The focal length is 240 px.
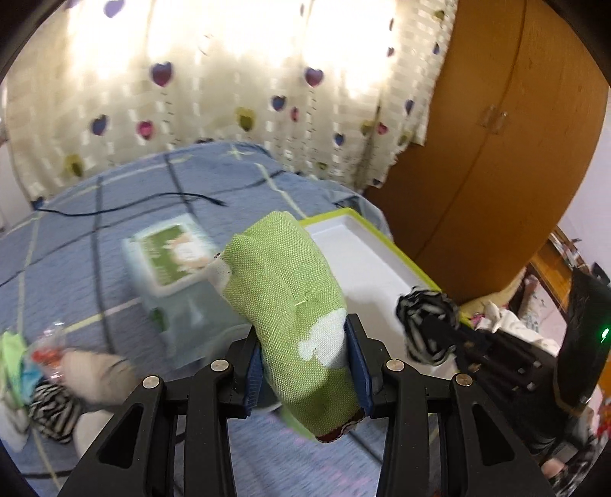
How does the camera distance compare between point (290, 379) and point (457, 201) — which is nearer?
point (290, 379)

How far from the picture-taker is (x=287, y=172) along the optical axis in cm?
43.7

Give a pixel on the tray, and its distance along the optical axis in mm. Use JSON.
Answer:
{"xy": [367, 252], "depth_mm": 350}

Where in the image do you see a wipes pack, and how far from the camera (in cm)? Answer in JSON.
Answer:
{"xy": [172, 260], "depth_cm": 18.9}

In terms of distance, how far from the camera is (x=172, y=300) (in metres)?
0.17

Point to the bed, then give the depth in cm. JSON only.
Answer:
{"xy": [115, 214], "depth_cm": 29.4}

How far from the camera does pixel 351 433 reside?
177 mm

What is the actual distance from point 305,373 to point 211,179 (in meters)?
0.41

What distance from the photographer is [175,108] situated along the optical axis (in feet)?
1.34

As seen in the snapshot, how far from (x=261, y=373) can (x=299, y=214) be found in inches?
12.69

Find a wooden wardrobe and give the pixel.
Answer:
(497,153)

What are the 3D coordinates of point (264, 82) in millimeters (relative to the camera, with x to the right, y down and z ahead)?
(-100, -439, 460)

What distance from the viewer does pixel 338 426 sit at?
0.08m

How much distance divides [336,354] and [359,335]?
0.50 inches

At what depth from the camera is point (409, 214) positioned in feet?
3.18

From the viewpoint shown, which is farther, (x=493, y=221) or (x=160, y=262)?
(x=493, y=221)

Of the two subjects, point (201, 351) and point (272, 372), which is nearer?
point (272, 372)

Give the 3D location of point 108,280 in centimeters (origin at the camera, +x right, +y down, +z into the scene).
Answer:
(-24.7, 2.6, 21.9)

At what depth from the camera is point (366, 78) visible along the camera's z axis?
590 millimetres

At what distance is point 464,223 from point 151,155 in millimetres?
1048

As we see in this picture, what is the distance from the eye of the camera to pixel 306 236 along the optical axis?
0.387 ft

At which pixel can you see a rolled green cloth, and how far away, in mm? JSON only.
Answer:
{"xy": [286, 298], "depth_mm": 100}
